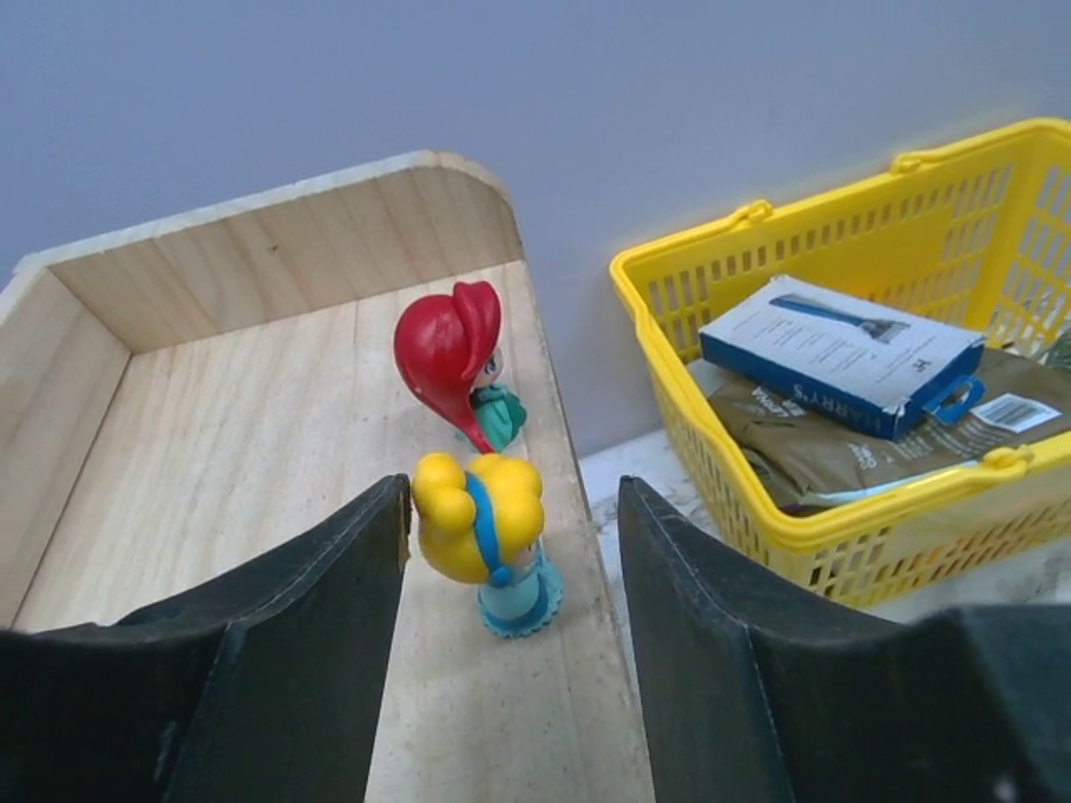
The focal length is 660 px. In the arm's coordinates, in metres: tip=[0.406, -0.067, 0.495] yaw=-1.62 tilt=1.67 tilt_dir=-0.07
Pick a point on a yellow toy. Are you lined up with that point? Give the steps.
Yellow toy: at (481, 514)
Where the gripper would land, going straight down: (515, 501)
Gap right in the picture: about -0.008 m
Gap up in the picture: about -0.003 m
Picture right, in the arm's axes = (cos(yaw), sin(yaw)) = (cos(-1.62), sin(-1.62)) = (-0.049, -0.999)
Picture up, in the arm's axes = (-sin(yaw), cos(yaw)) = (0.999, -0.049)
Move = gap right * picture right + gap up * picture up = -0.008 * (-0.049, -0.999) + (-0.003) * (0.999, -0.049) = (-0.003, 0.008) m
Target = tip + move = (0.406, -0.067) + (-0.003, 0.008) = (0.403, -0.059) m
Length of the move = sqrt((-0.003)^2 + 0.008^2) = 0.009 m
Lined up (within 0.02 m)? 0.009 < 0.02, so yes
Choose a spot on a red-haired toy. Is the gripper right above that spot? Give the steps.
Red-haired toy: at (447, 355)
Where the gripper would land, going straight down: (515, 501)
Gap right in the picture: about -0.023 m
Gap up in the picture: about 0.060 m
Picture right, in the arm's axes = (cos(yaw), sin(yaw)) = (cos(-1.62), sin(-1.62)) = (-0.049, -0.999)
Picture up, in the arm's axes = (-sin(yaw), cos(yaw)) = (0.999, -0.049)
Move = gap right * picture right + gap up * picture up = -0.023 * (-0.049, -0.999) + 0.060 * (0.999, -0.049) = (0.061, 0.020) m
Target = tip + move = (0.406, -0.067) + (0.061, 0.020) = (0.467, -0.047) m
Length of the move = sqrt(0.061^2 + 0.020^2) = 0.064 m
Lined up (within 0.02 m)? 0.064 >= 0.02, so no
